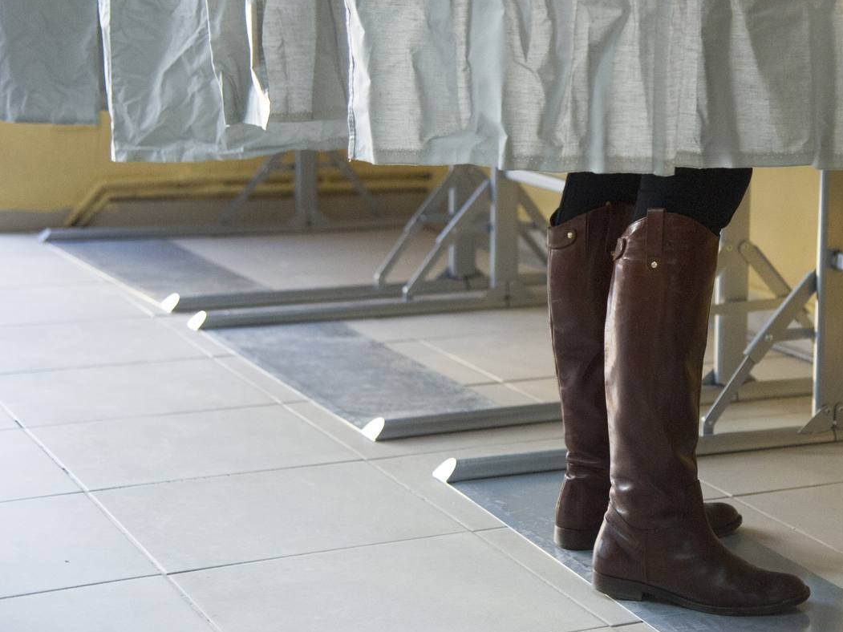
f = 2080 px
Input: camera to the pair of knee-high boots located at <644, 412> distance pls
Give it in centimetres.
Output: around 222.3 cm
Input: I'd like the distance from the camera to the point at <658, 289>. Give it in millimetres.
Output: around 2208 mm
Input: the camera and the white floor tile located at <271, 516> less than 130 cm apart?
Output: no
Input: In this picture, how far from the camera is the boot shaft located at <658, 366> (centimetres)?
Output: around 221.9 cm
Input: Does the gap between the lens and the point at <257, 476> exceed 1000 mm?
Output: yes
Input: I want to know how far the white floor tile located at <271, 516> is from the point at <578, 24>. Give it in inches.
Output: around 34.3 in
